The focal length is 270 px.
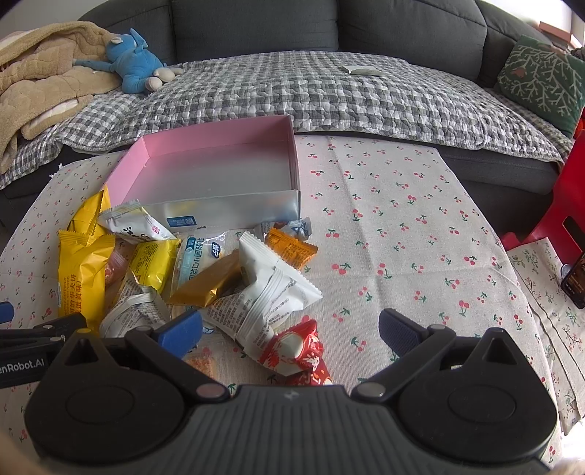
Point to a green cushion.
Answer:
[541,80]

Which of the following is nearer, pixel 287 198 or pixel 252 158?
pixel 287 198

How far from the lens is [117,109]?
0.510 metres

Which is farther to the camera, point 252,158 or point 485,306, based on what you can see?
point 252,158

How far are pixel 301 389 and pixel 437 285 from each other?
22.7 centimetres

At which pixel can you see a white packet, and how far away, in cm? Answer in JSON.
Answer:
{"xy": [271, 292], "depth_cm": 18.2}

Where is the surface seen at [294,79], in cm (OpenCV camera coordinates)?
(0.8, -31.3, 43.6)

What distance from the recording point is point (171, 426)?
0.041 metres

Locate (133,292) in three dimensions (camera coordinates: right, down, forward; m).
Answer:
(-0.124, 0.035, 0.188)

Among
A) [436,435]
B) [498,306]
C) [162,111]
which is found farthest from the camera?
[162,111]

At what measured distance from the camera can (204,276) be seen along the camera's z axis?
20.7cm

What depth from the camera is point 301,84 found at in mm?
425

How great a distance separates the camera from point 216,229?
280 mm

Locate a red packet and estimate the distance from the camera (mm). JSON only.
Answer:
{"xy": [296, 351], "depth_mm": 162}

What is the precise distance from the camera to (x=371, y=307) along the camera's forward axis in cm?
22.4

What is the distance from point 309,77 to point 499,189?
1.650 ft

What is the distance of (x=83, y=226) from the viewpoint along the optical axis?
209 mm

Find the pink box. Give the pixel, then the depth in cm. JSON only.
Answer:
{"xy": [205, 146], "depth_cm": 40.5}

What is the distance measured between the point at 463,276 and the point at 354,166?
21.0cm

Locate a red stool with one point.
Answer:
(563, 197)

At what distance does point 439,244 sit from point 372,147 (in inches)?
8.33

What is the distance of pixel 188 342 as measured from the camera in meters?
0.107
